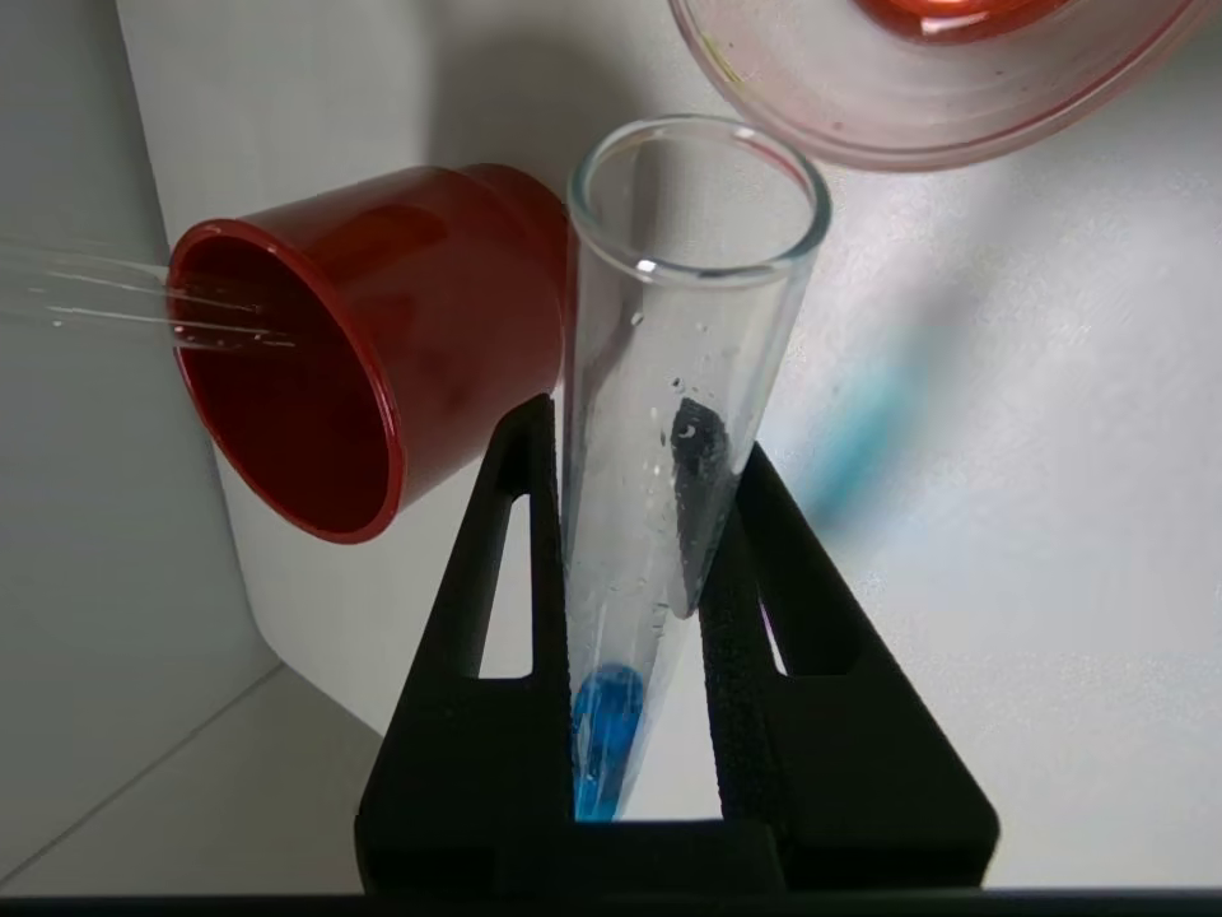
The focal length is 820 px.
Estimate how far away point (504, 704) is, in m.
0.078
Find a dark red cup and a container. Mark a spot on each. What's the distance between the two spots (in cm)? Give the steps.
Dark red cup: at (358, 345), depth ≈ 16.6 cm
Container: at (931, 88), depth ≈ 16.2 cm
Offset in the image plane ≈ 12.5 cm
Depth offset = 16.6 - 16.2 = 0.4 cm
Straight-line distance = √(offset in the image plane² + depth offset²) = √(12.5² + 0.4²) = 12.5 cm
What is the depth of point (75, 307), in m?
0.351
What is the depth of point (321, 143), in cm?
27.9
